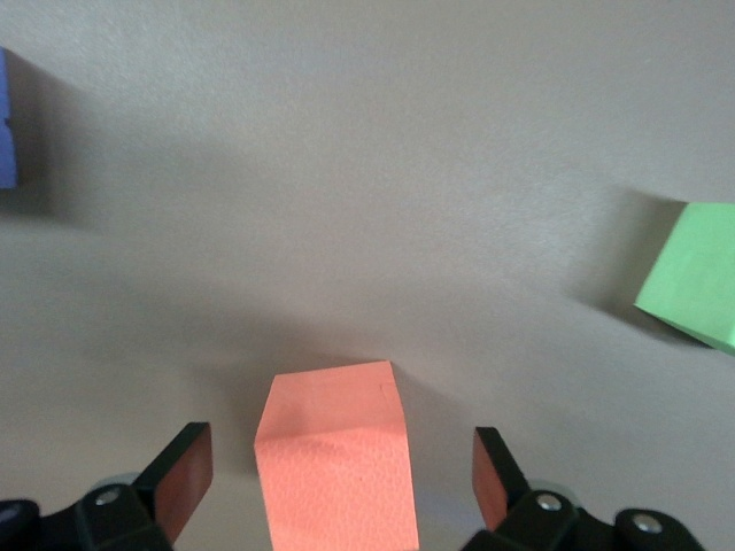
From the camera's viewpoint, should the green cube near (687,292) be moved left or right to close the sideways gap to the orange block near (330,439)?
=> left
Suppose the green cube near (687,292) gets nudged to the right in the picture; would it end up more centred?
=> no
